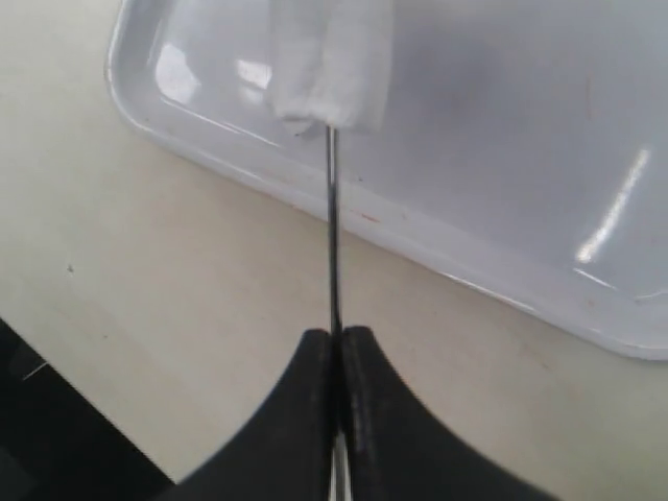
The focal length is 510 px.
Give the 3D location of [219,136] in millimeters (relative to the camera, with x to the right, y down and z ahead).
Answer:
(-49, -41, 226)

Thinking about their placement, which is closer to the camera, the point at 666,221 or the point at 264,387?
the point at 666,221

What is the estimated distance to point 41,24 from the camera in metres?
0.26

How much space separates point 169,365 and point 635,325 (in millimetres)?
194

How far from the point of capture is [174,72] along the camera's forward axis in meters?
0.23

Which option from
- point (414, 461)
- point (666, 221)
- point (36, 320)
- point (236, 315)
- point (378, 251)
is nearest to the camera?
point (414, 461)

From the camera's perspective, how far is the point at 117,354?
25.2 cm

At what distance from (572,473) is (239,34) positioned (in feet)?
0.71

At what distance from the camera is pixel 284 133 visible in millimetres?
217

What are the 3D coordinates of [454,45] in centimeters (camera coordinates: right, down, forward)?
(4.6, -6.9, 19.4)

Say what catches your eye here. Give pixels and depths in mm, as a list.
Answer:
- skewer [334, 230]: 211 mm

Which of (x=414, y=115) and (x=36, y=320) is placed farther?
(x=36, y=320)

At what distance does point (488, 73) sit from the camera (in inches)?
7.52

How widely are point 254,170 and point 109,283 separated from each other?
9.6 cm

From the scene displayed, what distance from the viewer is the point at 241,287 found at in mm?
229

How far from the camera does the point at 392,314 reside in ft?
0.68

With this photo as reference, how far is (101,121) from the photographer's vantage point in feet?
0.81

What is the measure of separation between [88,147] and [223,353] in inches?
4.68
